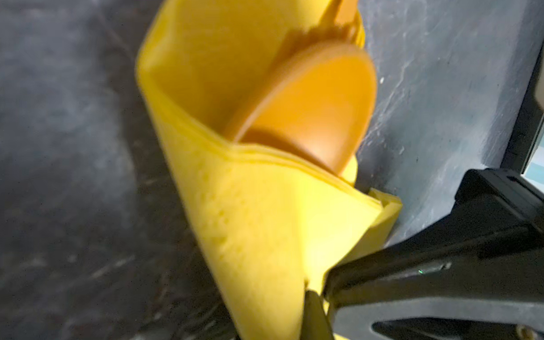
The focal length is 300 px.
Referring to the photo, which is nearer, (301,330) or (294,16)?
(294,16)

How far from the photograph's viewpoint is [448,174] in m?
0.217

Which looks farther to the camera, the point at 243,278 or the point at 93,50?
the point at 243,278

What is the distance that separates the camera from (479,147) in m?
0.256

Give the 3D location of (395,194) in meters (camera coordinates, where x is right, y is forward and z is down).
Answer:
(0.063, 0.152, 0.011)

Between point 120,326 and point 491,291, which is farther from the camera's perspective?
point 491,291

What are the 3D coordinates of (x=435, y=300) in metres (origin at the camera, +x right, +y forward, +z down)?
(0.054, 0.101, 0.040)

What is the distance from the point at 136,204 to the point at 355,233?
76mm

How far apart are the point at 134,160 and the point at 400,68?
0.312ft

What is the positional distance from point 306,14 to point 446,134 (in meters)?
0.150

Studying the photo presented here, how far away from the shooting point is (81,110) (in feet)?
0.148

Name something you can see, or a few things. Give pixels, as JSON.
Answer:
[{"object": "spoon", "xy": [312, 112]}]

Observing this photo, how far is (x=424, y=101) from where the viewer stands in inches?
5.27

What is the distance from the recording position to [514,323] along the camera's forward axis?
0.098m

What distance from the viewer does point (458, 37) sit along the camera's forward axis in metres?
0.133

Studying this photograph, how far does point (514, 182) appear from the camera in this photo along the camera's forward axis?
141 mm

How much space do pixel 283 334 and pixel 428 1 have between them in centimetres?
11.2

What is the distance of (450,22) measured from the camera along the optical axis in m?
0.121
